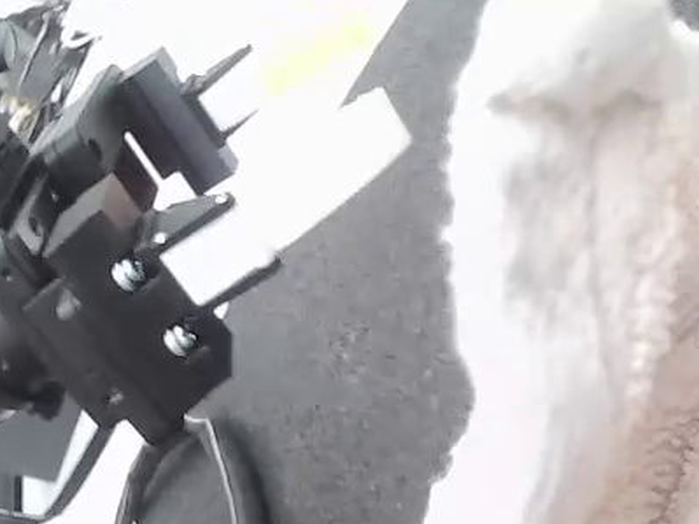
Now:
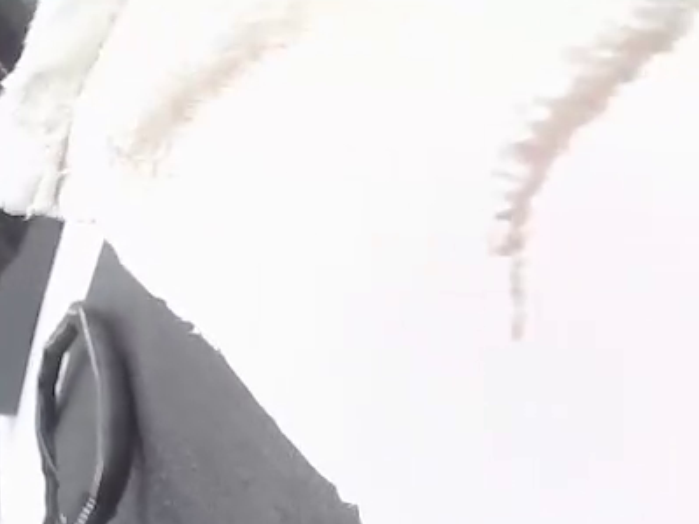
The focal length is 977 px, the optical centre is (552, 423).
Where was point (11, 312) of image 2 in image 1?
hidden
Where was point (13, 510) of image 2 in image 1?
out of view
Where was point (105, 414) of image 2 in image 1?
out of view
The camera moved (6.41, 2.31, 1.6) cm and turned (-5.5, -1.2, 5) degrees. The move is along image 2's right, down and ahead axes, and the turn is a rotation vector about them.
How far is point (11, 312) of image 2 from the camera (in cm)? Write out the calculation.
In image 1: hidden, so can't triangulate
Depth by eye ≈ 68.1 cm
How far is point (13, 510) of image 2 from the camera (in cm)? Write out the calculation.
In image 1: out of view, so can't triangulate
Depth by eye ≈ 72.9 cm
